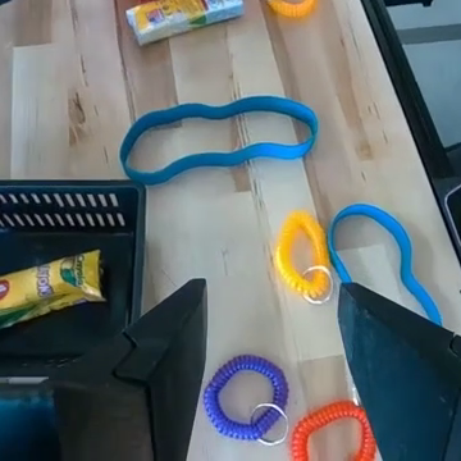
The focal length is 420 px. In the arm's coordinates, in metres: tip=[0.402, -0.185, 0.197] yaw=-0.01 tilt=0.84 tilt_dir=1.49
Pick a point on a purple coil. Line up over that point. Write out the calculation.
Purple coil: at (240, 430)
Spot straight below the gripper: (230, 393)
Offset right in the image ≈ 0.005 m
Offset up in the image ≈ -0.022 m
Image right, in the arm's axes = (cos(yaw), sin(yaw)) = (cos(-0.01), sin(-0.01)) = (1.000, -0.010)
Image up, in the arm's axes = (-sin(yaw), cos(yaw)) = (0.010, 1.000)
Move = offset right * image right + offset up * image up = 0.005 * (1.000, -0.010) + (-0.022) * (0.010, 1.000) = (0.005, -0.022) m
New position = tip + move = (0.402, -0.185) + (0.005, -0.022) = (0.407, -0.207) m
Length of the move = sqrt(0.005^2 + (-0.022)^2) = 0.023 m
Lined up to begin with (within 0.02 m)? 0.023 >= 0.02, so no
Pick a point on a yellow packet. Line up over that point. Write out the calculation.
Yellow packet: at (21, 295)
Spot straight below the gripper: (230, 393)
Offset right in the image ≈ -0.129 m
Offset up in the image ≈ 0.050 m
Image right, in the arm's axes = (cos(yaw), sin(yaw)) = (cos(-0.01), sin(-0.01)) = (1.000, -0.010)
Image up, in the arm's axes = (-sin(yaw), cos(yaw)) = (0.010, 1.000)
Move = offset right * image right + offset up * image up = -0.129 * (1.000, -0.010) + 0.050 * (0.010, 1.000) = (-0.129, 0.051) m
New position = tip + move = (0.402, -0.185) + (-0.129, 0.051) = (0.273, -0.134) m
Length of the move = sqrt((-0.129)^2 + 0.051^2) = 0.139 m
Lined up to begin with (within 0.02 m)? 0.139 >= 0.02, so no
